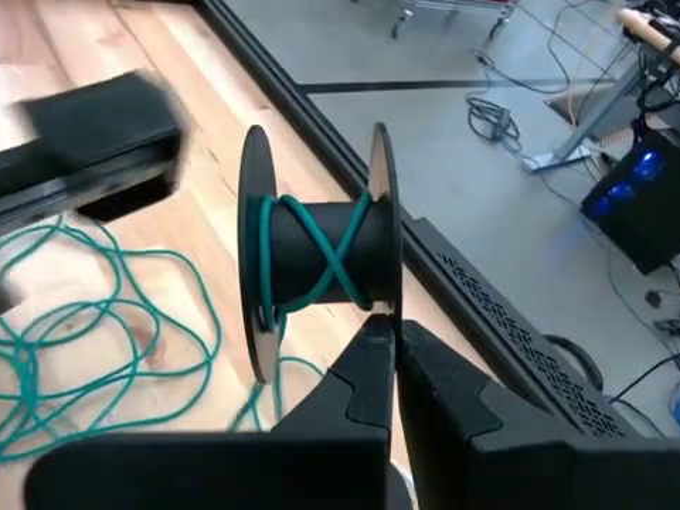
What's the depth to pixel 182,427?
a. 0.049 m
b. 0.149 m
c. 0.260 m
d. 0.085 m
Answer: c.
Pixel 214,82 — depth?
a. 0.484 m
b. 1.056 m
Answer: a.
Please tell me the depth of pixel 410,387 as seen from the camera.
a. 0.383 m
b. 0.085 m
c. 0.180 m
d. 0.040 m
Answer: b.
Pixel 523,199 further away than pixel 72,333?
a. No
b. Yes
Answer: b.
